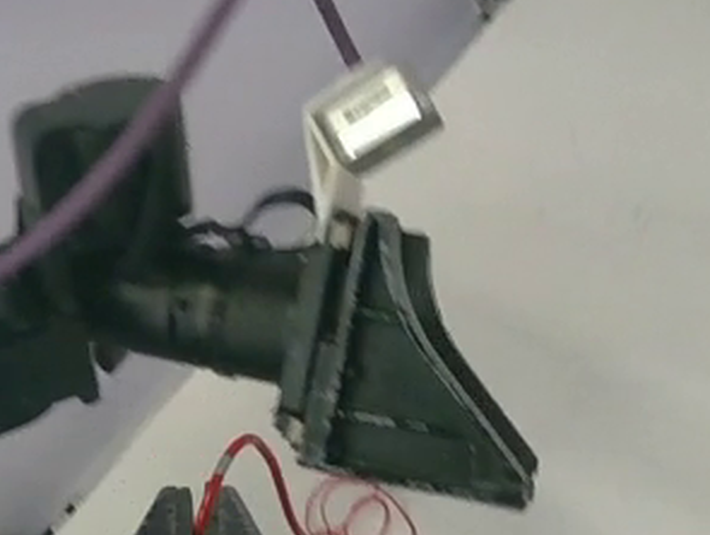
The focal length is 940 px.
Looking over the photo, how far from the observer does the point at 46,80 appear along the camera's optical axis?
2.403 ft

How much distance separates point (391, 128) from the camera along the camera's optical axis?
38.0 cm

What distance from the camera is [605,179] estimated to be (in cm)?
72.8

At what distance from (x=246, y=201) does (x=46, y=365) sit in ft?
1.75

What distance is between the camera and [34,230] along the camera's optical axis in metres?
0.34

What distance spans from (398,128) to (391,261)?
59 mm

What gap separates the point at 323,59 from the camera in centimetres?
90.1

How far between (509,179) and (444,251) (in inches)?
3.04

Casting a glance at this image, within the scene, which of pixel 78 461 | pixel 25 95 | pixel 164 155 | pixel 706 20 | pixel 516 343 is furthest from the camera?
pixel 78 461

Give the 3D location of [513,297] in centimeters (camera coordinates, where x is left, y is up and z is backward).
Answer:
(-11.0, -2.3, -69.5)

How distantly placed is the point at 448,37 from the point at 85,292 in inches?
27.38

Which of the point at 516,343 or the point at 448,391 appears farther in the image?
the point at 516,343

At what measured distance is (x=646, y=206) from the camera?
693mm

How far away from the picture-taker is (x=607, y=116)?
768mm

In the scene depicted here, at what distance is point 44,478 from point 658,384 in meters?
0.55

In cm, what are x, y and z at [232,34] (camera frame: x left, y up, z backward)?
(10.7, 19.7, -83.0)

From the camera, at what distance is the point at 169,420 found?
790 millimetres

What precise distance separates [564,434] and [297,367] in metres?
0.30

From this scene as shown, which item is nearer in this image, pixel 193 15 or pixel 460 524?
pixel 460 524

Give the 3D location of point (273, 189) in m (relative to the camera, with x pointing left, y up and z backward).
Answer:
(0.080, 0.073, -0.909)

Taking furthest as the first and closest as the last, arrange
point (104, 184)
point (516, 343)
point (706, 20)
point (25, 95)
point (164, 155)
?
point (706, 20) → point (25, 95) → point (516, 343) → point (164, 155) → point (104, 184)

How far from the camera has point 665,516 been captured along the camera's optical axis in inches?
21.27
